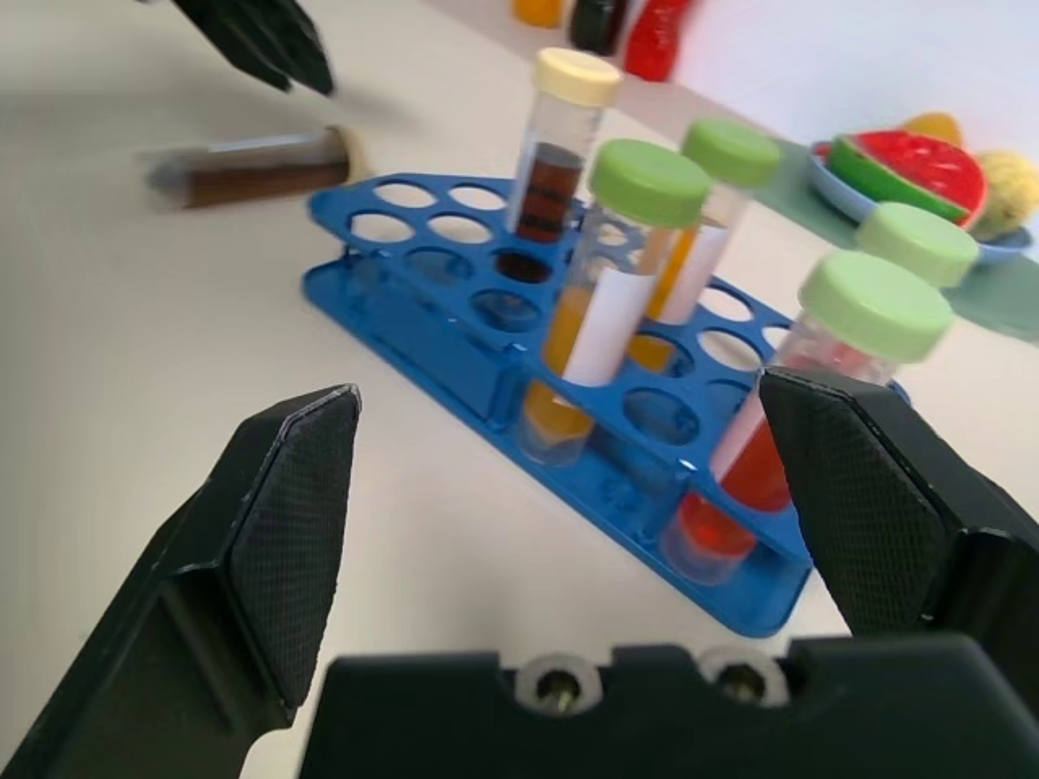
Q1. If someone pokes the left side of the green cap at (879, 307) from the camera's perspective, does it slide farther or closer with respect to the test tube?
(1) farther
(2) closer
A1. 1

Q2. Of the two ends of the x-interval covering the green cap at (879, 307) and the test tube, which, right or left, is set by the green cap at (879, 307)?
(1) right
(2) left
A2. 1

